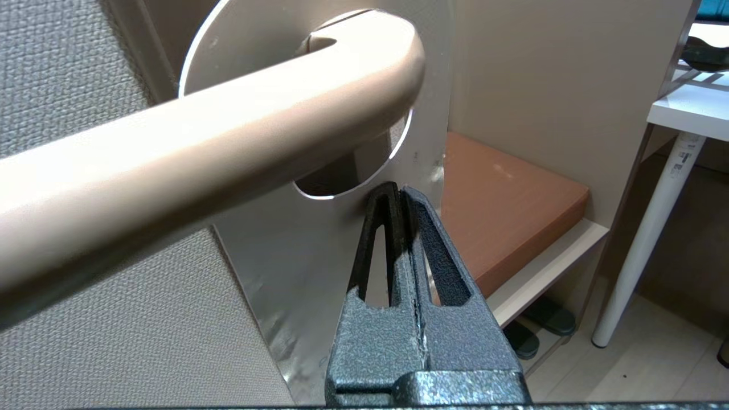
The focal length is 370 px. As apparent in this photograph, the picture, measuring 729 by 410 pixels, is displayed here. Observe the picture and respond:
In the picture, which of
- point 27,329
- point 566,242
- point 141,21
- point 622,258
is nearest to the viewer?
point 141,21

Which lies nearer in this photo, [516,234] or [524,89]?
[516,234]

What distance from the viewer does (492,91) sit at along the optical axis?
0.92 meters

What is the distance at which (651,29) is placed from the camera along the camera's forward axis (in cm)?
60.6

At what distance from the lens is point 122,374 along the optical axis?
0.479 feet

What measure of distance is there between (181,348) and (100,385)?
0.100 feet

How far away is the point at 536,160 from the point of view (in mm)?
897

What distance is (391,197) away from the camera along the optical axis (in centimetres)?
11.7

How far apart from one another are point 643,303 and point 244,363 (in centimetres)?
132.8

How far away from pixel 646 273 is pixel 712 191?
593 millimetres

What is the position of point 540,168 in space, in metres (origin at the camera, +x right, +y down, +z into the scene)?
(0.418, -0.102, 0.880)

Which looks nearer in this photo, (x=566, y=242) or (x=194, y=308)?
(x=194, y=308)

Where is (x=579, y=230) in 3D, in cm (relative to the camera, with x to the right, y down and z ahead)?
(48.4, 4.4, 83.3)

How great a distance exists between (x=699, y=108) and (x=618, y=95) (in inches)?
4.74

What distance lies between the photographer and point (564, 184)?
82.4 centimetres

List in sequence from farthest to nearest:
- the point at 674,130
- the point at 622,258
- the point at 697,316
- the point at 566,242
the point at 622,258, the point at 697,316, the point at 566,242, the point at 674,130

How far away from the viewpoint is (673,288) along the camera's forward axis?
1153 millimetres

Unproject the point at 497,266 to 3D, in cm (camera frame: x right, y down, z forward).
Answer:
(23.9, 9.9, 67.1)

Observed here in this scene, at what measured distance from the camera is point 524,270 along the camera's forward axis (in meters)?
0.75

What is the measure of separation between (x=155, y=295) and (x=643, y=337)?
130.0cm

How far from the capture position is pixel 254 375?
0.19 meters

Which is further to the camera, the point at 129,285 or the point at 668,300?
the point at 668,300

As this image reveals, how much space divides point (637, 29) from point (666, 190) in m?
0.31
